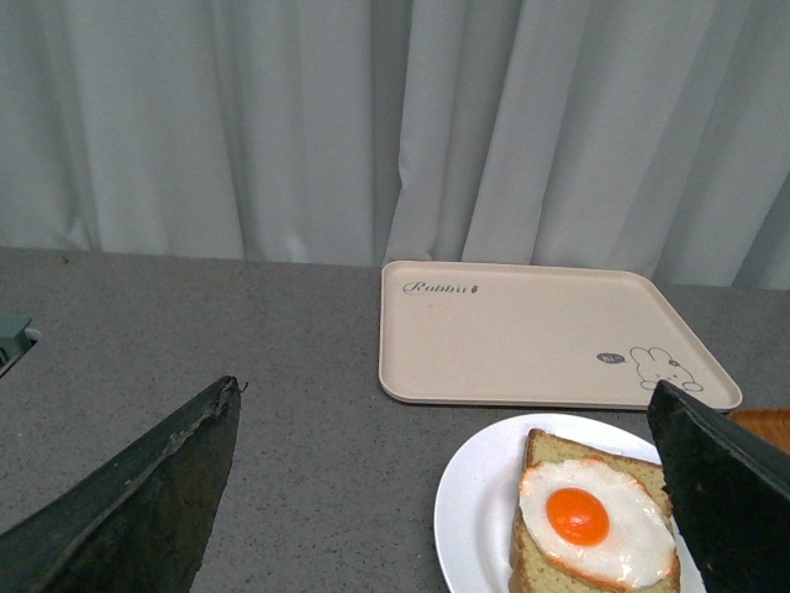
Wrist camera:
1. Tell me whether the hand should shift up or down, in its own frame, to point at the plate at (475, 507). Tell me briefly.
Shift down.
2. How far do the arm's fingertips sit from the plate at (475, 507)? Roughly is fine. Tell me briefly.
About 30cm straight-line.
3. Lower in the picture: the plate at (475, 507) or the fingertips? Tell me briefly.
In the picture, the plate at (475, 507) appears lower than the fingertips.
